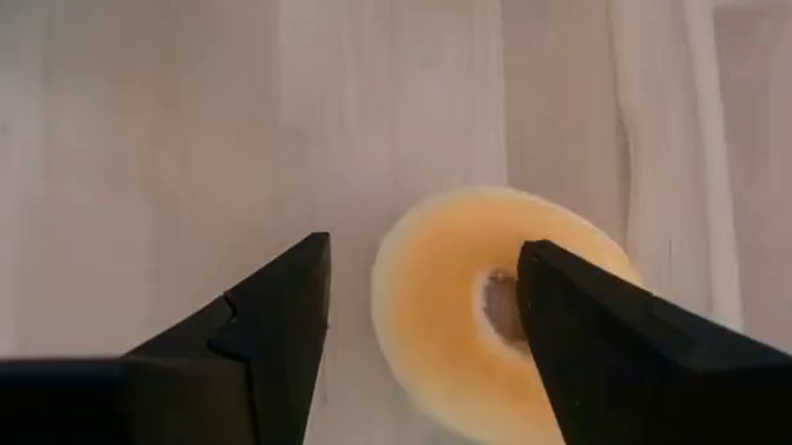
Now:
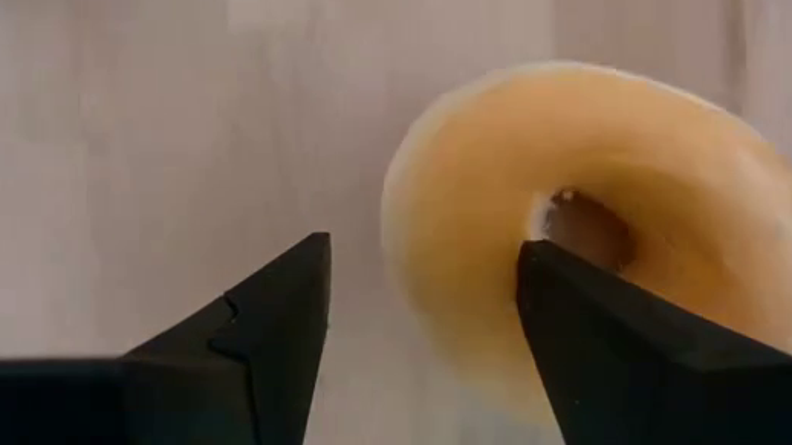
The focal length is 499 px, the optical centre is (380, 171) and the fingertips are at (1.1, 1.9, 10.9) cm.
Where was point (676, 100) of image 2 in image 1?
[572, 221]
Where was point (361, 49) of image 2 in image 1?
[370, 152]
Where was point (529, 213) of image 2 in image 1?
[474, 286]
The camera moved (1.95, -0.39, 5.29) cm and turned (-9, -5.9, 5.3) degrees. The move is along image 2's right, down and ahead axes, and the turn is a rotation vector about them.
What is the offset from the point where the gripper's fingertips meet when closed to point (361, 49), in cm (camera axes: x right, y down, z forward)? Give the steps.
Match in image 1: (370, 152)
Lens distortion: small
Without the rotation = (370, 152) rotated by (9, 5.9, -5.3) degrees = (416, 71)
Shift in x = 416 − 361 = 55 px
Pixels from centre = 416 − 380 = 36 px
Depth = (focal length × move right − pixels from centre × move ahead) / shift = (499 × 1.95 − 36 × 5.29) / 55 = (973.05 − 190.44) / 55 = 782.61 / 55 = 14.2 cm
Right of the camera = (x − centre x) × depth / focal length = (361 − 380) × 14.2 / 499 = -0.5 cm
Down from the camera = (y − centre y) × depth / focal length = (49 − 171) × 14.2 / 499 = -3.5 cm
Offset = (right, down, depth) − fingertips = (-0.5, -3.5, 14.2) − (1.1, 1.9, 10.9) = (-1.6, -5.4, 3.3) cm
Would the fingertips close on that exact spot? no
